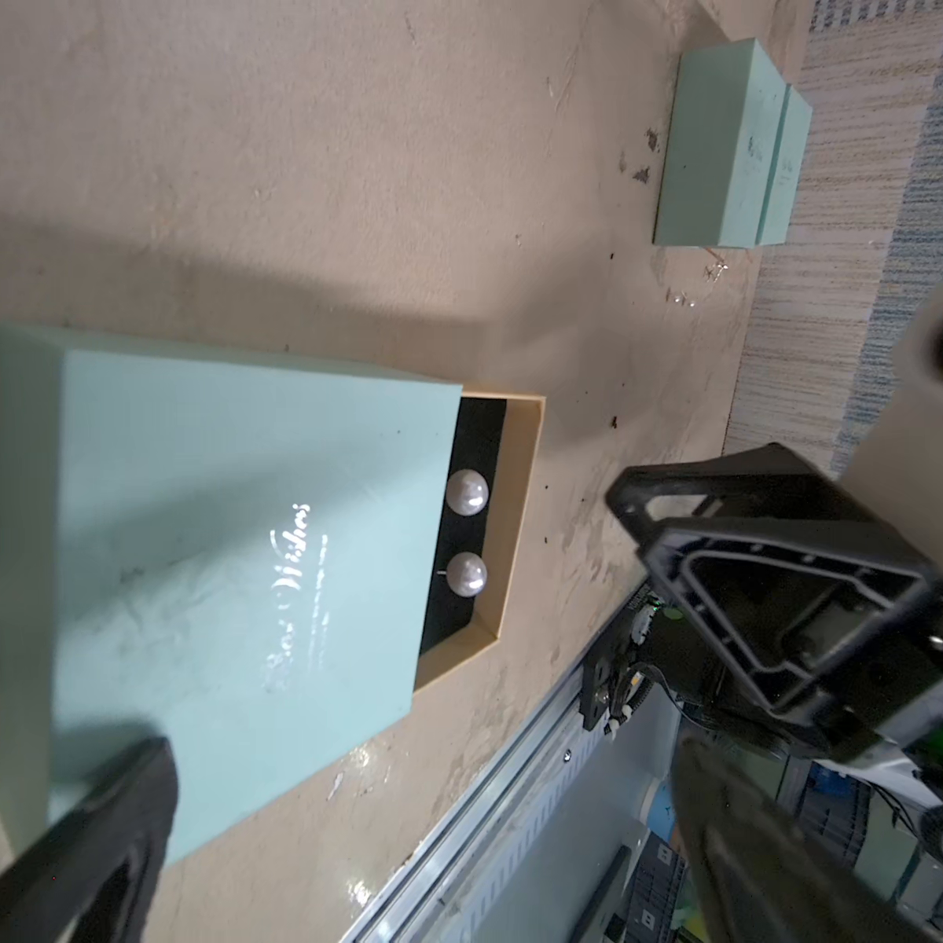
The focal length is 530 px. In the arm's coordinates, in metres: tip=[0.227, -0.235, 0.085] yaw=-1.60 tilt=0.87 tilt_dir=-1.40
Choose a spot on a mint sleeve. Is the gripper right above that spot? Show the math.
Mint sleeve: pixel (219, 573)
Going straight down, the gripper lands at: (313, 670)
Gap right in the picture ~ -0.018 m
Gap up in the picture ~ 0.030 m
Picture right, in the arm's axes = (cos(yaw), sin(yaw)) = (cos(-1.60), sin(-1.60)) = (-0.029, -1.000)
Picture up, in the arm's axes = (-sin(yaw), cos(yaw)) = (1.000, -0.029)
Move = gap right * picture right + gap up * picture up = -0.018 * (-0.029, -1.000) + 0.030 * (1.000, -0.029) = (0.031, 0.017) m
Target = tip + move = (0.227, -0.235) + (0.031, 0.017) = (0.258, -0.218) m
Distance to move = sqrt(0.031**2 + 0.017**2) = 0.035 m
Lined up (within 0.02 m)? 0.035 >= 0.02, so no
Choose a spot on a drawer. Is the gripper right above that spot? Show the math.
Drawer: pixel (518, 505)
Going straight down, the gripper lands at: (313, 670)
Gap right in the picture ~ 0.103 m
Gap up in the picture ~ 0.000 m
Picture right, in the arm's axes = (cos(yaw), sin(yaw)) = (cos(-1.60), sin(-1.60)) = (-0.029, -1.000)
Picture up, in the arm's axes = (-sin(yaw), cos(yaw)) = (1.000, -0.029)
Move = gap right * picture right + gap up * picture up = 0.103 * (-0.029, -1.000) + 0.000 * (1.000, -0.029) = (-0.003, -0.103) m
Target = tip + move = (0.227, -0.235) + (-0.003, -0.103) = (0.224, -0.338) m
Distance to move = sqrt((-0.003)**2 + (-0.103)**2) = 0.103 m
Lined up (within 0.02 m)? 0.103 >= 0.02, so no
